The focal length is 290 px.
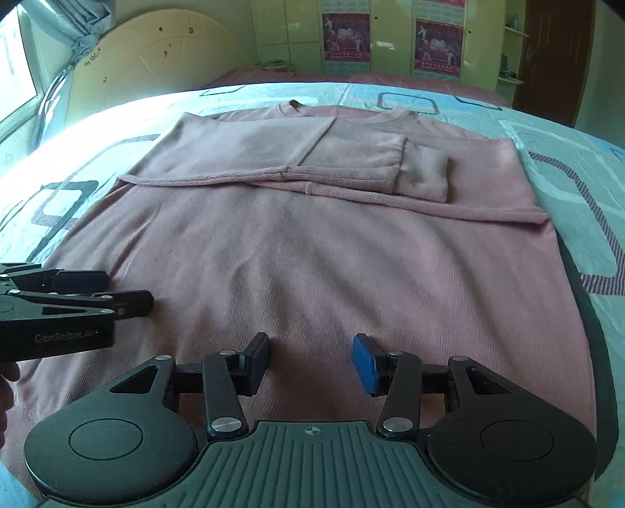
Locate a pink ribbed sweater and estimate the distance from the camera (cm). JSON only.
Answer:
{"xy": [313, 250], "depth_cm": 20.5}

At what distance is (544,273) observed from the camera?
0.176 metres

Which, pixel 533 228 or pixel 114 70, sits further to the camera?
pixel 114 70

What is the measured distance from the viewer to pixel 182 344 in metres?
0.160

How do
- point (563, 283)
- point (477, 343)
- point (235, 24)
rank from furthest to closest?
point (235, 24) > point (563, 283) > point (477, 343)

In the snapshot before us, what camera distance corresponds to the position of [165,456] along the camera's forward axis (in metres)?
0.043

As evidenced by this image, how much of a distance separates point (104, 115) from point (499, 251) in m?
1.025

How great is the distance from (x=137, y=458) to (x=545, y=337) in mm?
211

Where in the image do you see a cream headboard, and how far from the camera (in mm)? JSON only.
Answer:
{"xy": [156, 67], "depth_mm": 1108}

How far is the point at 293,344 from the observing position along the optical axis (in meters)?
0.158

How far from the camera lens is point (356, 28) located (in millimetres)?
1741

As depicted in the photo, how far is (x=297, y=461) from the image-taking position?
0.047m

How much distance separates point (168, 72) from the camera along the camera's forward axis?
3.959 ft

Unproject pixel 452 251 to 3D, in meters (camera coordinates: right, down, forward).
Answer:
(0.102, -0.014, 0.196)

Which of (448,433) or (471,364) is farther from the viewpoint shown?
(471,364)

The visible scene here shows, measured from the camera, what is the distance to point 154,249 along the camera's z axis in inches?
8.70

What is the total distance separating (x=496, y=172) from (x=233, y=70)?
7.225 ft

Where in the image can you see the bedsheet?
(578, 156)

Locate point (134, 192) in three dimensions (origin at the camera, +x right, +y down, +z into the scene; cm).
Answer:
(-21.1, -9.2, 29.0)

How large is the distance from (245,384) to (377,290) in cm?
10.9
